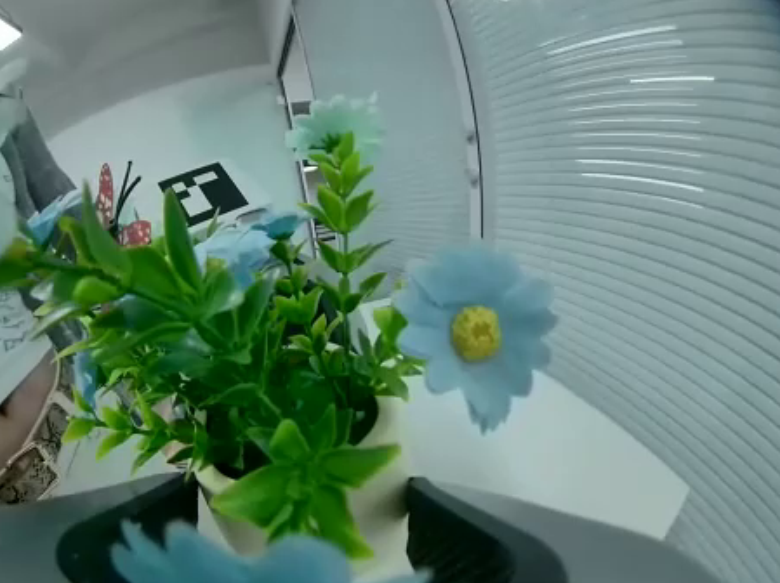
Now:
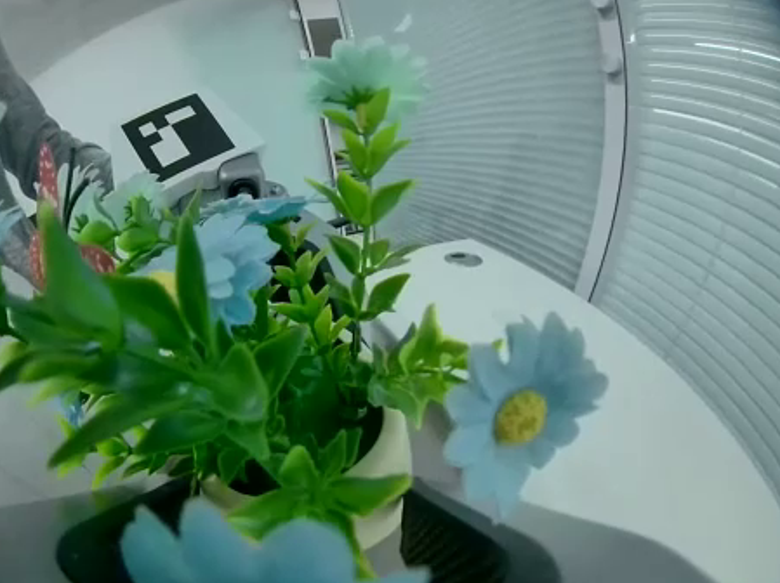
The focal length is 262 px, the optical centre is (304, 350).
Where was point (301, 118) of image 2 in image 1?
[291, 189]
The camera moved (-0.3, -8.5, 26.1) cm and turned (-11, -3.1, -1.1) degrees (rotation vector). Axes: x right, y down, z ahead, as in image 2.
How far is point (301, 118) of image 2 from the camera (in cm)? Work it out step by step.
In image 1: (291, 189)
Lens distortion: too large to triangulate
Estimated depth: about 159.0 cm
